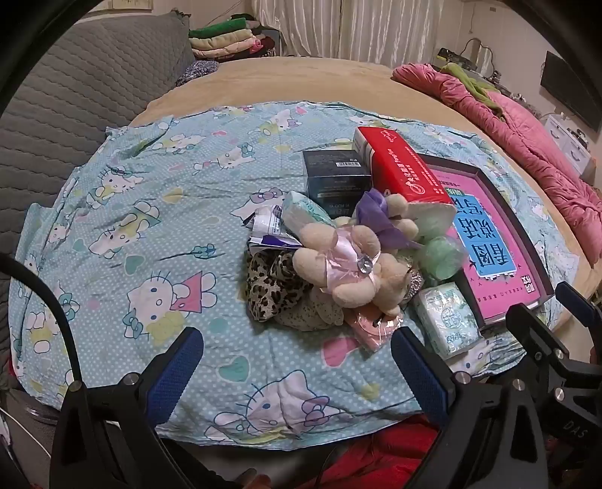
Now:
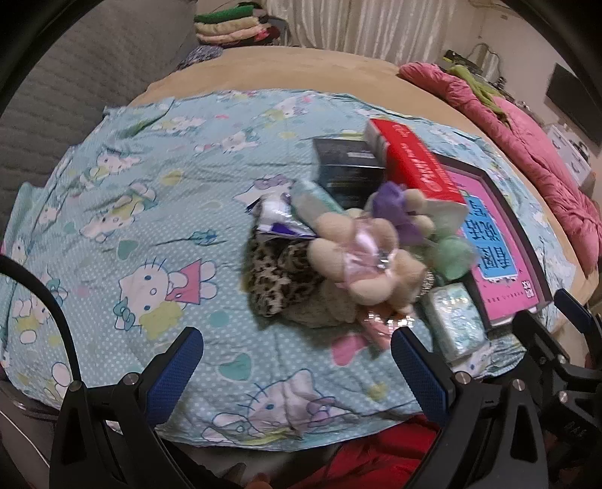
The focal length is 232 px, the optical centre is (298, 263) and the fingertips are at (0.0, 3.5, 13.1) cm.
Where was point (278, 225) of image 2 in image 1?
[269, 237]
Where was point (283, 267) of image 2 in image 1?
[274, 276]
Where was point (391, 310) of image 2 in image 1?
[380, 312]
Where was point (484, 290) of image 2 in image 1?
[478, 288]
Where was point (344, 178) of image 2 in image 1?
[332, 188]
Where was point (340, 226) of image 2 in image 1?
[322, 235]
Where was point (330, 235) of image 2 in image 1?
[312, 244]
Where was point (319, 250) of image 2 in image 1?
[303, 259]
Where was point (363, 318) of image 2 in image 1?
[353, 320]
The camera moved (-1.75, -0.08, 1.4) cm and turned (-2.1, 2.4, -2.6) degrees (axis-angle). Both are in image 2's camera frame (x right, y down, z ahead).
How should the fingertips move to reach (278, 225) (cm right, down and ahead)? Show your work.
Same point in image 1: (269, 237)
Lens distortion: small
Corrected for the turn = (269, 237) rotated by (2.1, -2.4, 2.6) degrees = (260, 227)
Disparity in x = 260 - 278 = -18 px
Pixels from centre = 260 - 298 = -38 px
Depth = (focal length * move right - pixels from centre * move ahead) / disparity = (232 * (-1.75) - (-38) * 1.4) / (-18) = (-406 - (-53.2)) / (-18) = -352.8 / (-18) = 19.6 cm
Right of the camera = (x - centre x) * depth / focal length = (278 - 298) * 19.6 / 232 = -1.7 cm
Down from the camera = (y - centre y) * depth / focal length = (225 - 263) * 19.6 / 232 = -3.2 cm
From the fingertips = (right, down, depth) - fingertips = (-1.7, -3.2, 19.6) - (0.0, 3.5, 13.1) = (-1.7, -6.7, 6.5) cm
Would closing now pinch that exact spot? no
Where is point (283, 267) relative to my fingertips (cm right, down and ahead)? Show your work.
Same point in image 1: (274, 276)
Lens distortion: small
Corrected for the turn = (274, 276) rotated by (2.1, -2.4, 2.6) degrees = (264, 266)
Disparity in x = 264 - 283 = -19 px
Pixels from centre = 264 - 298 = -34 px
Depth = (focal length * move right - pixels from centre * move ahead) / disparity = (232 * (-1.75) - (-34) * 1.4) / (-19) = (-406 - (-47.6)) / (-19) = -358.4 / (-19) = 18.9 cm
Right of the camera = (x - centre x) * depth / focal length = (283 - 298) * 18.9 / 232 = -1.2 cm
Down from the camera = (y - centre y) * depth / focal length = (267 - 263) * 18.9 / 232 = 0.3 cm
From the fingertips = (right, down, depth) - fingertips = (-1.2, 0.3, 18.9) - (0.0, 3.5, 13.1) = (-1.2, -3.2, 5.8) cm
Would closing now pinch that exact spot? no
